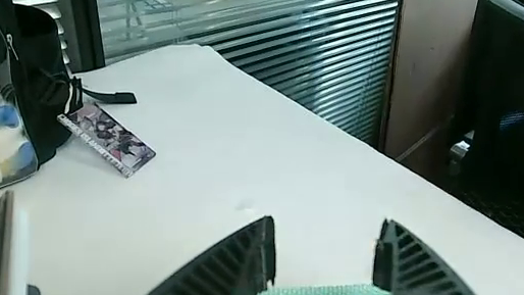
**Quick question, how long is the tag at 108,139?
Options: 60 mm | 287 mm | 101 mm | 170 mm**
101 mm

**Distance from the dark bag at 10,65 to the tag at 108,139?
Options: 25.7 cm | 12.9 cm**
12.9 cm

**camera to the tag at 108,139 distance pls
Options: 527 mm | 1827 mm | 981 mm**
527 mm

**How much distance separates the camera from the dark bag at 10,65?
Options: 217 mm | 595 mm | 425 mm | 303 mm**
425 mm

